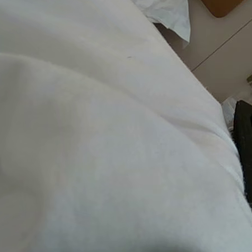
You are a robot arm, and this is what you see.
Q1. Let me know the depth of point (206,65). Roughly is fine.
A1. 1197 mm.

Q2. Estimate depth: point (224,43). Roughly is fine.
A2. 1142 mm.

Q3. Please report the distance between the lens and point (220,52). Roughly is fine.
A3. 1159 mm.

